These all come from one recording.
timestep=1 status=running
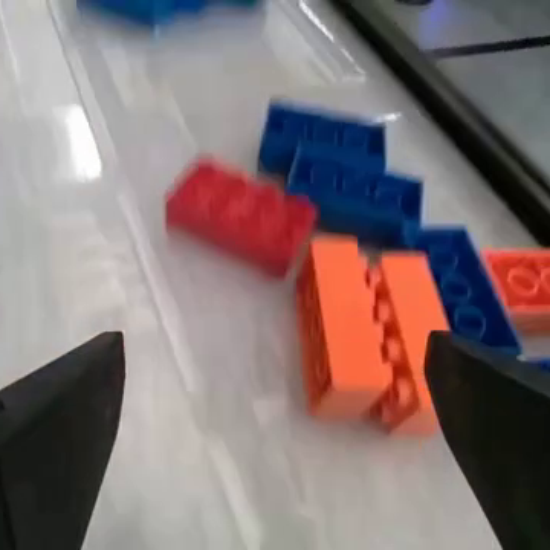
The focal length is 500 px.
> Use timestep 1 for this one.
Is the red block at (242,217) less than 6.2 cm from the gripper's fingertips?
no
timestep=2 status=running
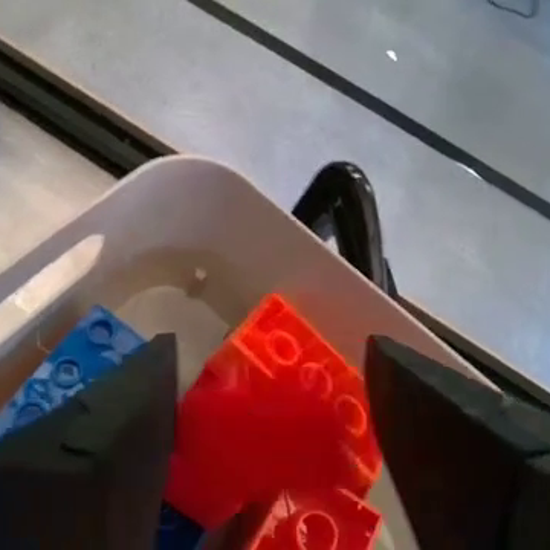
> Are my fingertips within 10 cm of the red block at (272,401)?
yes
